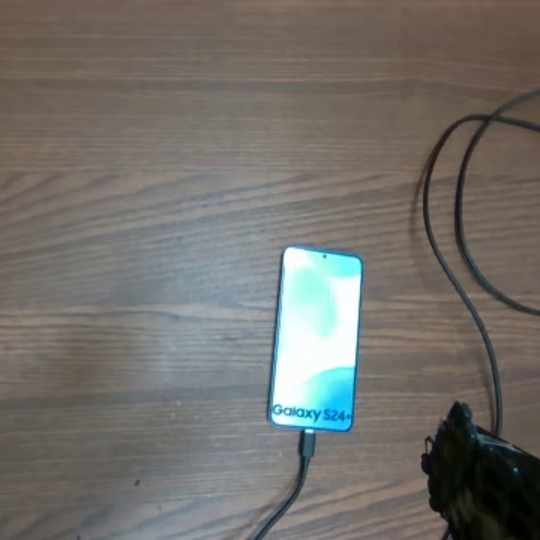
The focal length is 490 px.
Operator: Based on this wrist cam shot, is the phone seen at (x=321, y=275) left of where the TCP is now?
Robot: no
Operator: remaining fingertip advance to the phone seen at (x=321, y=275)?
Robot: 32.5 centimeters
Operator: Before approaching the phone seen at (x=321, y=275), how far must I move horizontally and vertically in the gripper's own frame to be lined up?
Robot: right 10.0 centimeters, then down 12.6 centimeters
